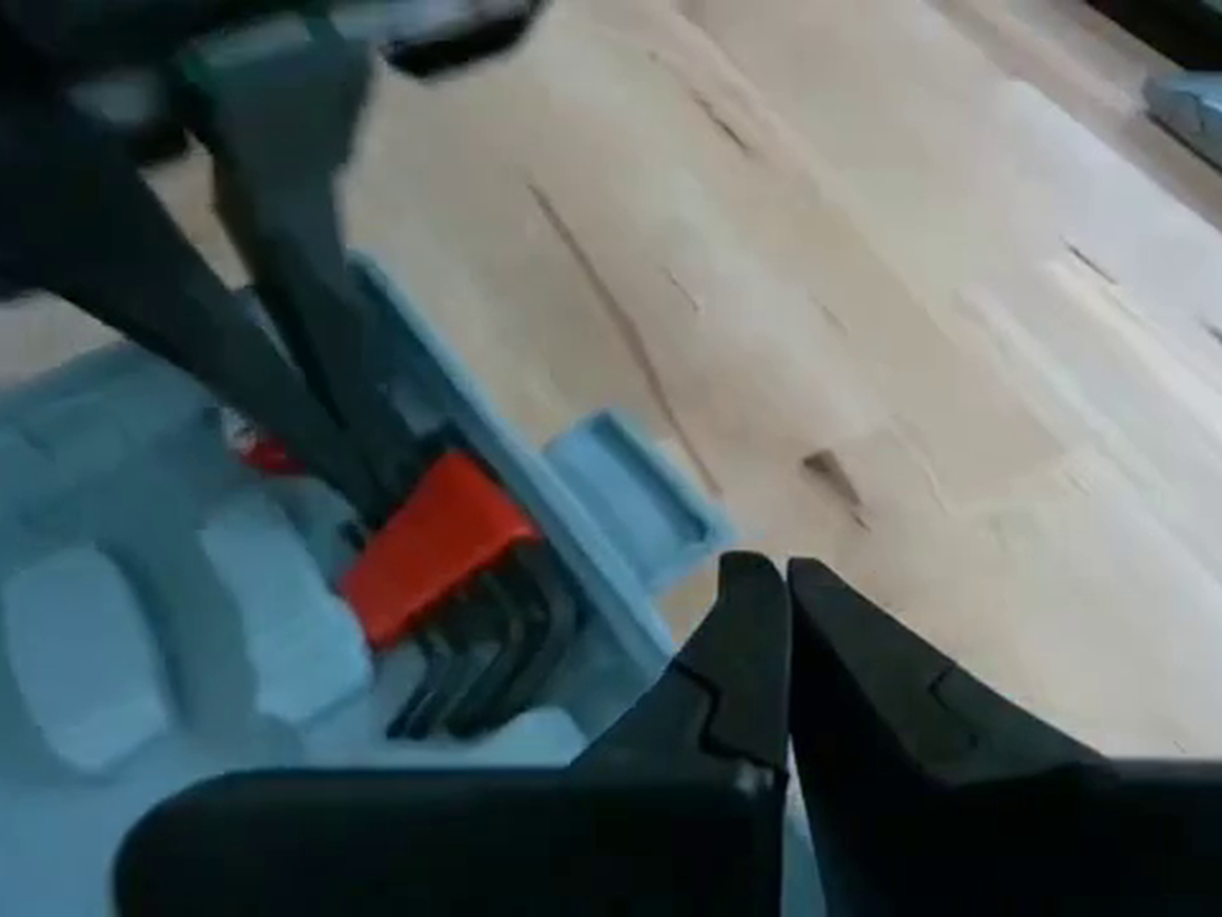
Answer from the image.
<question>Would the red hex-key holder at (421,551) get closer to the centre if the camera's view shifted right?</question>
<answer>no</answer>
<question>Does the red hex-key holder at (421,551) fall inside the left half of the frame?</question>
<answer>yes</answer>
